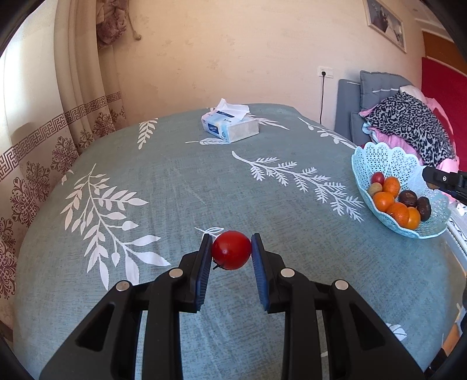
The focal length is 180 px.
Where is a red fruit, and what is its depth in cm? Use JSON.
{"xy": [231, 250], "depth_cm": 10.9}
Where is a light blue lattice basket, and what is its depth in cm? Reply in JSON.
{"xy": [373, 158], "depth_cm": 26.4}
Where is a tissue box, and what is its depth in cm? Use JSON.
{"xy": [221, 124], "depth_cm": 38.8}
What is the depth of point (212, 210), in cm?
25.0
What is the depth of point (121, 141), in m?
0.46
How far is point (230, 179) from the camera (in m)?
0.30
